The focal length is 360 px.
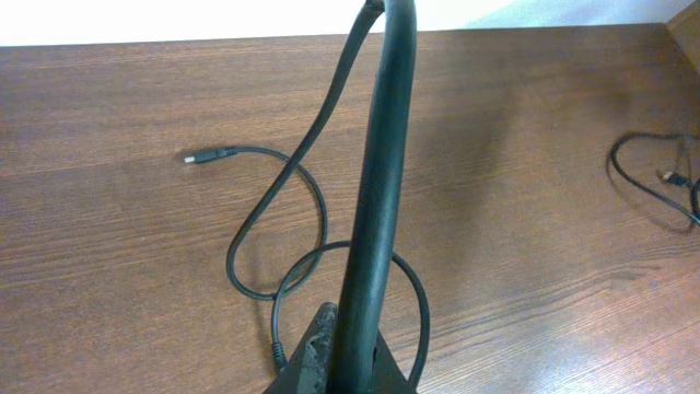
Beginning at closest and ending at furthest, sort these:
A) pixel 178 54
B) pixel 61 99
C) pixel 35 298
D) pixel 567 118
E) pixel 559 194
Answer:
pixel 35 298 → pixel 61 99 → pixel 178 54 → pixel 559 194 → pixel 567 118

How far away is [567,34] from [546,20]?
0.060 metres

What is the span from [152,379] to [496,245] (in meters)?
0.375

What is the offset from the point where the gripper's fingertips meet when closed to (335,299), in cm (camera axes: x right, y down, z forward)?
(-1.5, 6.8, 25.9)

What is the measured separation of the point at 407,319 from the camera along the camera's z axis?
0.366 meters

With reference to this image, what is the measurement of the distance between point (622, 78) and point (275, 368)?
720 millimetres

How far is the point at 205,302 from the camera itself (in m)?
0.323

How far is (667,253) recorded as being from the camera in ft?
1.611

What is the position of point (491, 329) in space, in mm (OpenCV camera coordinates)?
(153, 144, 384)

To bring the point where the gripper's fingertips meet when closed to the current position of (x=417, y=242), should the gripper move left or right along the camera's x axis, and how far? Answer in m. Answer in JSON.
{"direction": "right", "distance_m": 0.076}

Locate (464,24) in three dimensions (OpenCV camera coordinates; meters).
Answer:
(0.174, -0.266, 0.543)

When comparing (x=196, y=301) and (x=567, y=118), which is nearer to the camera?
(x=196, y=301)

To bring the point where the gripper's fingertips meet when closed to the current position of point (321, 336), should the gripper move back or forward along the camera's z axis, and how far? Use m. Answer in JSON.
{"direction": "back", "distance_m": 0.022}

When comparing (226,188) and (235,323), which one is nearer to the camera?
(235,323)

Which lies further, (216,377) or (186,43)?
(186,43)

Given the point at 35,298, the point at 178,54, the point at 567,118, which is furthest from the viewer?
the point at 567,118

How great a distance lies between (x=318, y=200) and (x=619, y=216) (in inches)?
16.80

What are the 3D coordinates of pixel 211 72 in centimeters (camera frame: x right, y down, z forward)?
(-16.2, -14.5, 41.1)

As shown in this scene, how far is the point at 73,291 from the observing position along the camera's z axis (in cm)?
30.1

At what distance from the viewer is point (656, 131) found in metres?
0.586

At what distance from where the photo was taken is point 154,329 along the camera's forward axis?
306 mm

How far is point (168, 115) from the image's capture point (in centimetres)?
38.0

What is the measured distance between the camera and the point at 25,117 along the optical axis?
0.342 meters

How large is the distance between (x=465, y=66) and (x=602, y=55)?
30.1 cm

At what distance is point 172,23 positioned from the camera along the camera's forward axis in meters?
0.394

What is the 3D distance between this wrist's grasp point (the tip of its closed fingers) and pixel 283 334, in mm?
260

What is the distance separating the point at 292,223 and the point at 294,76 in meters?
0.190
